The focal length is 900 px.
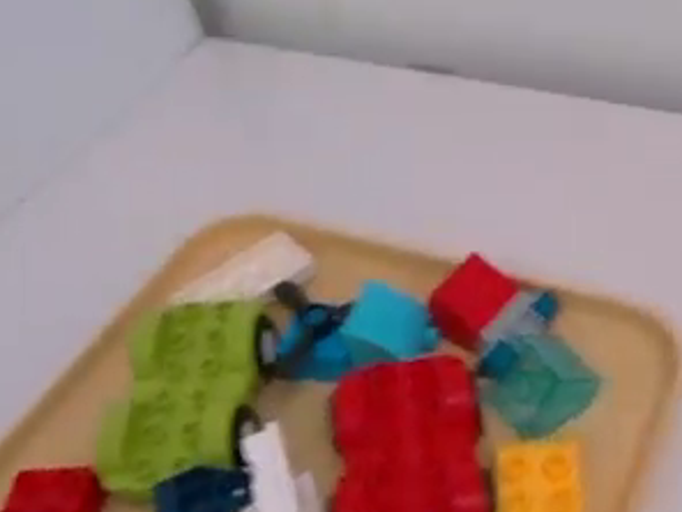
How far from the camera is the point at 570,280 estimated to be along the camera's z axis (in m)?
0.44

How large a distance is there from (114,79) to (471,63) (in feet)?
0.78

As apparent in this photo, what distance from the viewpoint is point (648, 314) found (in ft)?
1.32

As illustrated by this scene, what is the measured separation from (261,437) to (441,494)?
0.07 meters

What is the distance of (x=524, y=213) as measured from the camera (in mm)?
484

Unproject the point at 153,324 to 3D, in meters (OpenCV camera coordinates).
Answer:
(-0.084, 0.031, 0.438)

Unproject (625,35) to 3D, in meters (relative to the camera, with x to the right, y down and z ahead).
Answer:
(0.170, -0.133, 0.522)

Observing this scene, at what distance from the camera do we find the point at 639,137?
0.51m

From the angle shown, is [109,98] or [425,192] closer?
[425,192]

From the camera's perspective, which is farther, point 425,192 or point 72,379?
point 425,192

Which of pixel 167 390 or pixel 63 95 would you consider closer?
pixel 167 390

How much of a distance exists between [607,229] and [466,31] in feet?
0.62

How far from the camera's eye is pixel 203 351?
0.42 metres

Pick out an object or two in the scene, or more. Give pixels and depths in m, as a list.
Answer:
- large green block (190,393): 0.405 m
- dark blue block (199,510): 0.350 m
- orange-yellow block (544,510): 0.330 m
- large red block (406,494): 0.344 m

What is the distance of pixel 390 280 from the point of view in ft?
1.53

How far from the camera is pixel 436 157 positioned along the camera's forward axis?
53.4cm

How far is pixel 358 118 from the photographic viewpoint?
22.81 inches

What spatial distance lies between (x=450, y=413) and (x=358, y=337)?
59 millimetres
